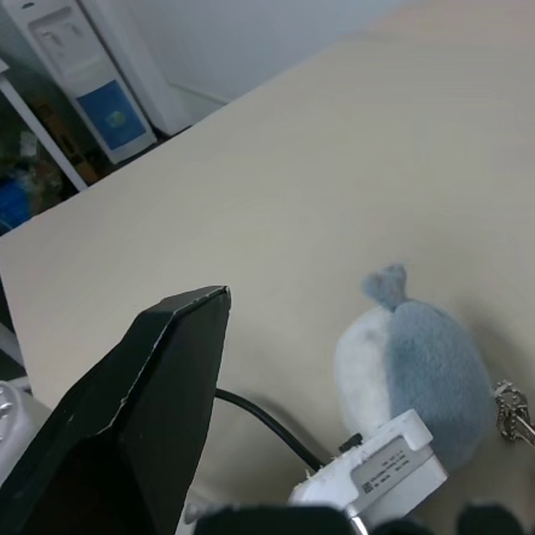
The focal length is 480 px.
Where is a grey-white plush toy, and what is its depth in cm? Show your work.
Location: (415, 373)
Endpoints: (341, 334), (492, 396)
Span in the image = sqrt((492 - 341)^2 + (396 - 334)^2) = 163 px
Actual span ≈ 6.9 cm
Depth = focal length * actual span / span in the image = 480 * 6.9 / 163 = 20.3 cm
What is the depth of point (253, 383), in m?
0.29
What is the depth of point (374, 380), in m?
0.19
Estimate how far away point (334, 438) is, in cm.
25.0
